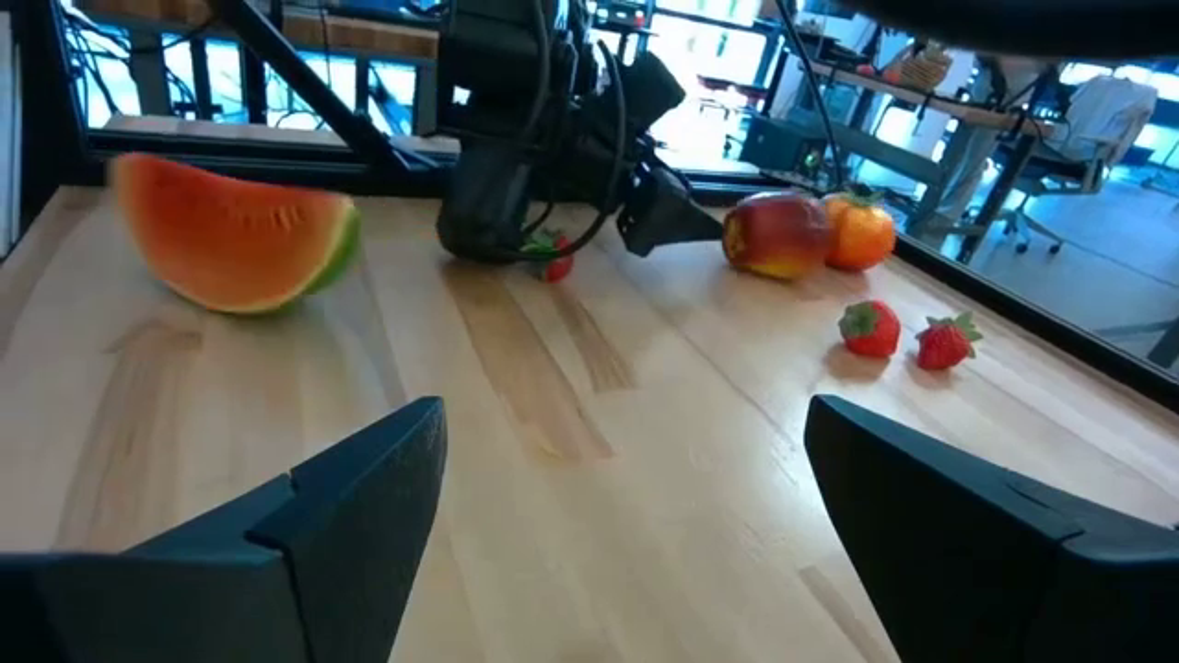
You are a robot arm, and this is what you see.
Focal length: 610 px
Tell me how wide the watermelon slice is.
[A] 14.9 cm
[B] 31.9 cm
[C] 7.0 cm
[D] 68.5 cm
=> C
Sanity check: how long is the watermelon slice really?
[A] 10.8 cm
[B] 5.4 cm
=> A
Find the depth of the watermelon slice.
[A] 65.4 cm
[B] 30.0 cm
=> B
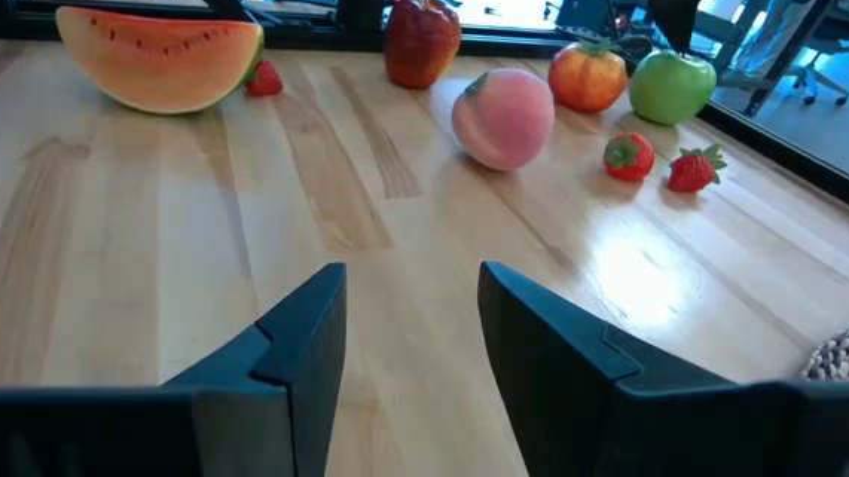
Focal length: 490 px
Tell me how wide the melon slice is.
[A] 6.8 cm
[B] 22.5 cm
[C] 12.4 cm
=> A
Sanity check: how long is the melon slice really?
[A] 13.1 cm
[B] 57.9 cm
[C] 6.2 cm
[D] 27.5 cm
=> A
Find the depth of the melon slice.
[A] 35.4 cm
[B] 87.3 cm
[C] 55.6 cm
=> A
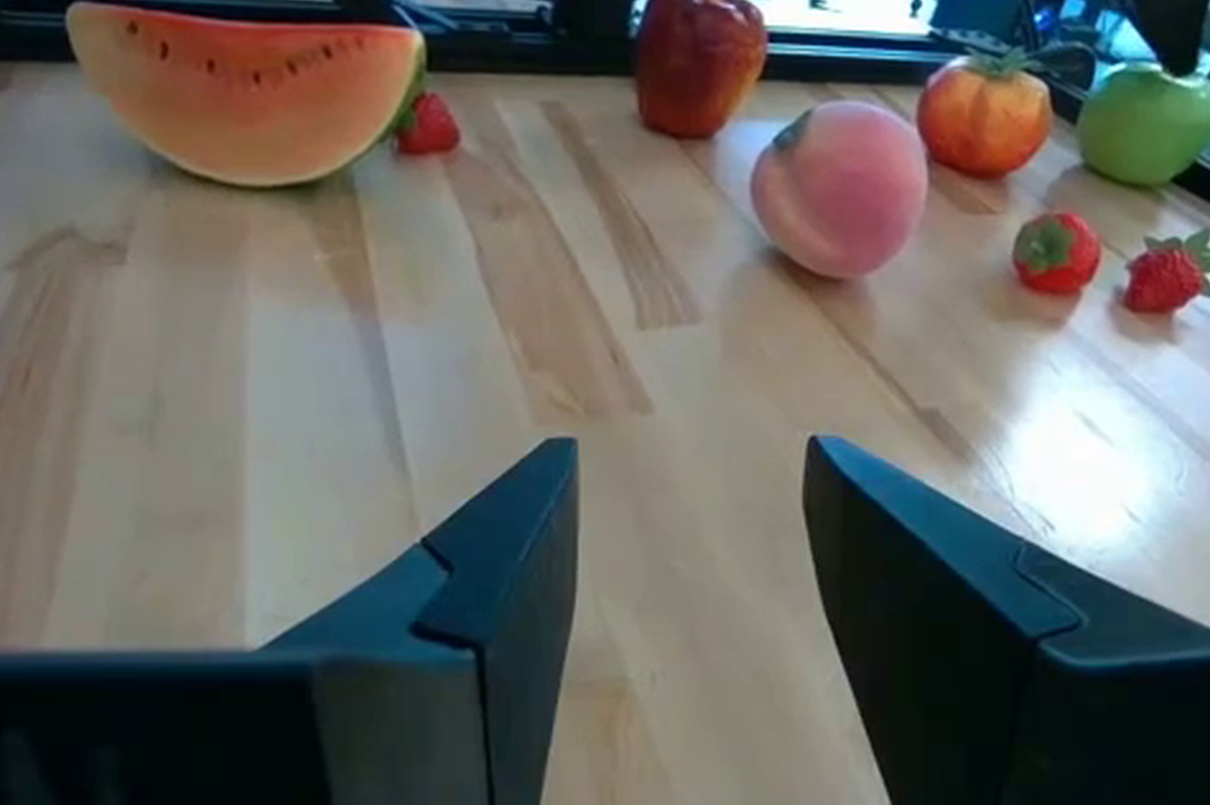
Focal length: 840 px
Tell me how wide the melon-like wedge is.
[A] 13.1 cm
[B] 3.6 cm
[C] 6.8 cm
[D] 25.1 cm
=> C
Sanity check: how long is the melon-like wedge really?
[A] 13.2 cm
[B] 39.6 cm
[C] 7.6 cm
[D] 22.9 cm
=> A
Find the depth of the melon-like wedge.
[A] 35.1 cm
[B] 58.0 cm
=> A
